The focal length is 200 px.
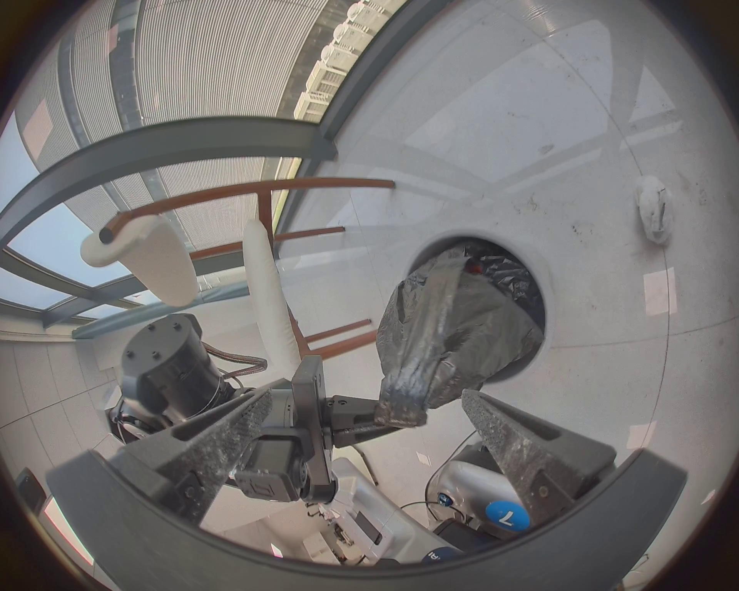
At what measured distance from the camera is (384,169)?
2.041 feet

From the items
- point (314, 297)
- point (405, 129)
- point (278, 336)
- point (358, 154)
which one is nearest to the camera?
point (278, 336)

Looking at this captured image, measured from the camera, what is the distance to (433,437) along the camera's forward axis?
697 millimetres

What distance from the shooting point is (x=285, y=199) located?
136.2cm

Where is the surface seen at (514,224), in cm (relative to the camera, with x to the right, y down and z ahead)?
(31.6, -15.6, 35.8)

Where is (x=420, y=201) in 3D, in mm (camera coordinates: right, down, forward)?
(152, -282, 545)

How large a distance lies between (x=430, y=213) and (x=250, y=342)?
2276 millimetres

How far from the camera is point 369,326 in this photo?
0.885 m

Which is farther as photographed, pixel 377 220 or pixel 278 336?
pixel 377 220

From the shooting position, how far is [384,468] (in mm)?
1176

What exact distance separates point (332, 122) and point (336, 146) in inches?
4.82

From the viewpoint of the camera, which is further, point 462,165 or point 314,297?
point 314,297

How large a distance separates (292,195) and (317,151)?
1.979 feet

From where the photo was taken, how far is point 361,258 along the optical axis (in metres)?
0.840

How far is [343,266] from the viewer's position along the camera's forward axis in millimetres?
981

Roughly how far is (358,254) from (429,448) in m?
0.925

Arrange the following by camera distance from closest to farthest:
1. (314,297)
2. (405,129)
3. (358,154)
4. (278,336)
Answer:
(278,336)
(405,129)
(358,154)
(314,297)

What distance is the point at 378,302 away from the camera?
808 millimetres

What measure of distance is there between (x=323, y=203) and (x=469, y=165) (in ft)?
2.698

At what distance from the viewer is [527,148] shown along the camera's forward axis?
0.281 meters

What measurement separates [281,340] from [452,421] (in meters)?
0.633

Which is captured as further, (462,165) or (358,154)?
(358,154)

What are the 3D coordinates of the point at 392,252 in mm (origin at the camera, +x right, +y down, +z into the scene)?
(83, -153, 685)
